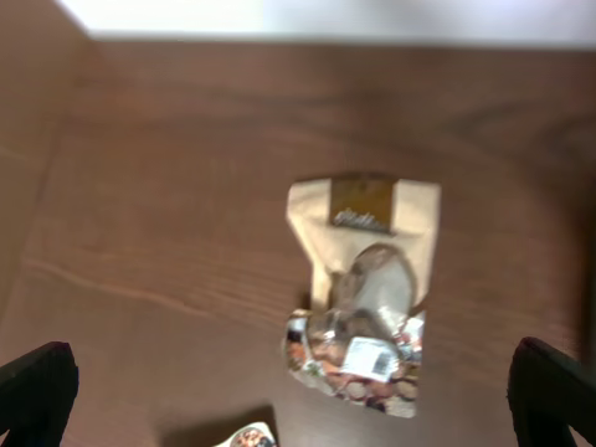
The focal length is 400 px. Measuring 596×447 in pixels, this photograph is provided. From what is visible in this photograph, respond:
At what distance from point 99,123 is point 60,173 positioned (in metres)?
0.090

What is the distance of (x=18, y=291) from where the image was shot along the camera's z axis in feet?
1.673

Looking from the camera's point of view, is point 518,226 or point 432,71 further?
point 432,71

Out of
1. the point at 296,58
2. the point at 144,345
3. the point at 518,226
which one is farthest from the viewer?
the point at 296,58

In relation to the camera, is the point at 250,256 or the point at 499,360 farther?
the point at 250,256

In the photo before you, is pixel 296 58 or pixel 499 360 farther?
pixel 296 58

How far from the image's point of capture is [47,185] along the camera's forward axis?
0.540 meters

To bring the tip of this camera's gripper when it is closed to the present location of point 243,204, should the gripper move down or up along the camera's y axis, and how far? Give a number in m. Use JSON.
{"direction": "up", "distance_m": 0.057}

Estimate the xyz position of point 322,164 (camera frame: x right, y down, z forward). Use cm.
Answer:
(2.7, -6.8, 47.1)

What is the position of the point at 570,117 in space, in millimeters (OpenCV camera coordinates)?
(279, -109, 434)

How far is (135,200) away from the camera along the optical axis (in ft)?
1.663

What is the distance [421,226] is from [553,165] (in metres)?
0.143

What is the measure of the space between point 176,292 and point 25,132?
30.0 cm

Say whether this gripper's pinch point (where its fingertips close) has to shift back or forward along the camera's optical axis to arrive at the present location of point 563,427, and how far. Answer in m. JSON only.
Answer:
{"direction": "back", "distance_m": 0.031}

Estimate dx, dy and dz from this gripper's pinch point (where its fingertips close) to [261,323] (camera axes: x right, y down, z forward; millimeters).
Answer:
(-32, 76, 347)

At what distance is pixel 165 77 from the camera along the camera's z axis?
54.2cm

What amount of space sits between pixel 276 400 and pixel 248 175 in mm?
254

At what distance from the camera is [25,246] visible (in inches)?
20.61

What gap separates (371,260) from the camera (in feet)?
1.328

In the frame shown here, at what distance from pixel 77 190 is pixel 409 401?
1.568 ft

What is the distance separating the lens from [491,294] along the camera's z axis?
1.337 ft

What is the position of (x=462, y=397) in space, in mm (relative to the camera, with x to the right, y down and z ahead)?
(154, 165, 391)

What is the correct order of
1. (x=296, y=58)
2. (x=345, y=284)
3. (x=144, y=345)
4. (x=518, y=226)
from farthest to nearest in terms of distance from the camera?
(x=296, y=58)
(x=144, y=345)
(x=518, y=226)
(x=345, y=284)

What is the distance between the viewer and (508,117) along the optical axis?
0.445 metres

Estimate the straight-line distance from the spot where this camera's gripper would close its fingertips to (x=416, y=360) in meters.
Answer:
0.329

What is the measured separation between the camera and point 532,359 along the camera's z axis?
0.080m

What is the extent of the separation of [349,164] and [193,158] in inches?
7.73
